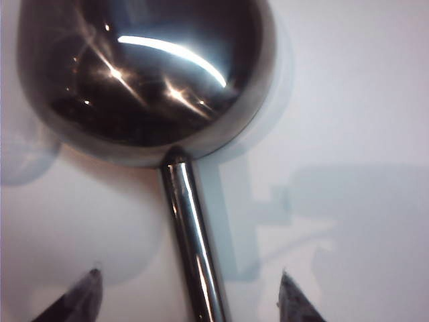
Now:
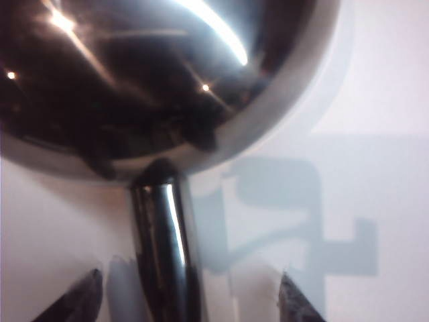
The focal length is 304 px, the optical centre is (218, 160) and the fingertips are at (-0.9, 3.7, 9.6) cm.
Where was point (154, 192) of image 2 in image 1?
[175, 169]
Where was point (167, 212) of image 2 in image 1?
[185, 183]
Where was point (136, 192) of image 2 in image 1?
[164, 169]
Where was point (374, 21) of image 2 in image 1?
[308, 53]
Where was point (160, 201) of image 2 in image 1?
[181, 176]
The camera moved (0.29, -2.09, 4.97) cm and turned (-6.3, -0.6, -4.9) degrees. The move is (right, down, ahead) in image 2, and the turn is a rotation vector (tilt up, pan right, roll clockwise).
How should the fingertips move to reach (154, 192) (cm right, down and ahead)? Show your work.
Same point in image 1: (175, 169)
Lens distortion: small
Without the rotation = (175, 169) rotated by (6.3, 0.6, 4.9) degrees = (179, 132)
Disparity in y = 132 - 192 = -60 px
Pixels from centre = 132 - 160 = -28 px
Depth = (focal length * move down - pixels from centre * move ahead) / disparity = (304 * (-2.09) - (-28) * 4.97) / (-60) = (-635.36 - (-139.16)) / (-60) = -496.2 / (-60) = 8.3 cm
Right of the camera = (x - centre x) * depth / focal length = (154 - 218) * 8.3 / 304 = -1.7 cm
Down from the camera = (y - centre y) * depth / focal length = (192 - 160) * 8.3 / 304 = 0.9 cm
From the fingertips = (right, down, depth) - fingertips = (-1.7, 0.9, 8.3) - (-0.9, 3.7, 9.6) = (-0.8, -2.8, -1.3) cm
If I closed now, would that point be between the fingertips? no
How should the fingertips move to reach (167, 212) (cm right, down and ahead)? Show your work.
Same point in image 1: (185, 183)
Lens distortion: small
Without the rotation = (185, 183) rotated by (6.3, 0.6, 4.9) degrees = (188, 147)
Disparity in y = 147 - 212 = -65 px
Pixels from centre = 147 - 160 = -13 px
Depth = (focal length * move down - pixels from centre * move ahead) / disparity = (304 * (-2.09) - (-13) * 4.97) / (-65) = (-635.36 - (-64.61)) / (-65) = -570.75 / (-65) = 8.8 cm
Right of the camera = (x - centre x) * depth / focal length = (167 - 218) * 8.8 / 304 = -1.5 cm
Down from the camera = (y - centre y) * depth / focal length = (212 - 160) * 8.8 / 304 = 1.5 cm
From the fingertips = (right, down, depth) - fingertips = (-1.5, 1.5, 8.8) - (-0.9, 3.7, 9.6) = (-0.6, -2.2, -0.8) cm
If I closed now, would that point be between the fingertips? no
